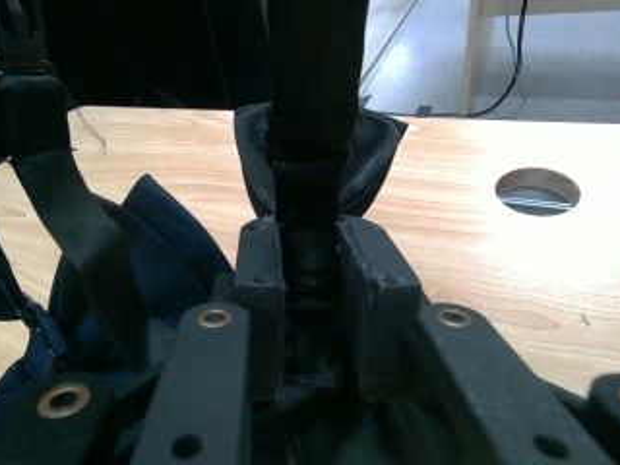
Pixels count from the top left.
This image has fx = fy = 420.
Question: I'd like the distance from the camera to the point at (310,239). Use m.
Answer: About 0.101m

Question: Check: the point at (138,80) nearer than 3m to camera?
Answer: Yes

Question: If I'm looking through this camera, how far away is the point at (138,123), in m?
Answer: About 0.473m

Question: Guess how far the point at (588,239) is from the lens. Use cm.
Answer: About 25.9cm

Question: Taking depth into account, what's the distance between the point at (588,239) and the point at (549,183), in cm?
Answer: About 5.9cm

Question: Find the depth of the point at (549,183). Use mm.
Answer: About 303mm

